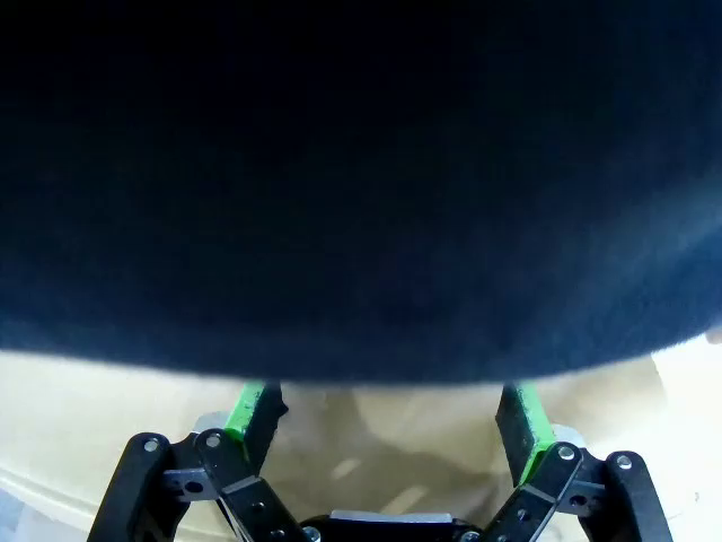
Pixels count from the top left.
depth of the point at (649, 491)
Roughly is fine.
7 centimeters
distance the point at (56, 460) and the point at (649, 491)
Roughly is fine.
32 centimeters
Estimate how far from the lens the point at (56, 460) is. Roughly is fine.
21 centimeters
